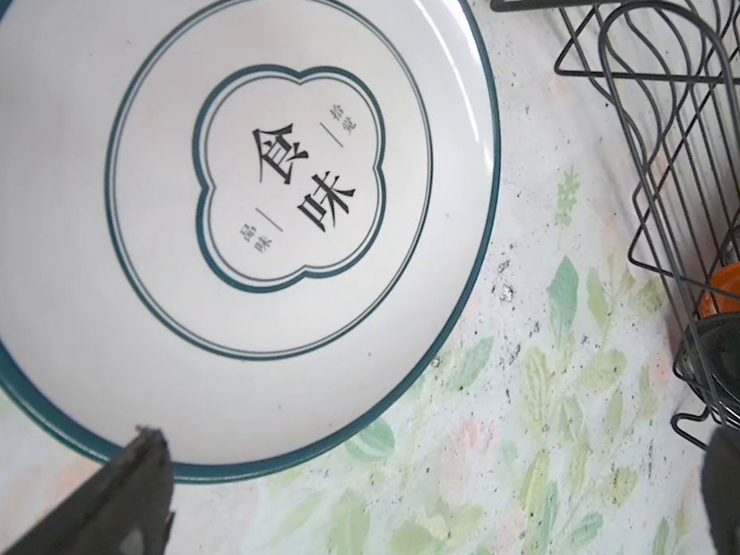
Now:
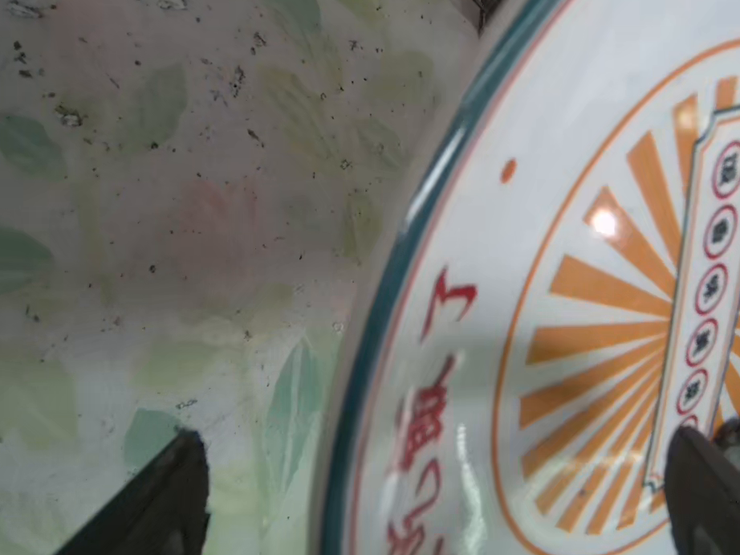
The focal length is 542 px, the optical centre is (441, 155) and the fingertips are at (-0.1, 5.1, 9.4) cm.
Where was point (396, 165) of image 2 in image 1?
[573, 437]
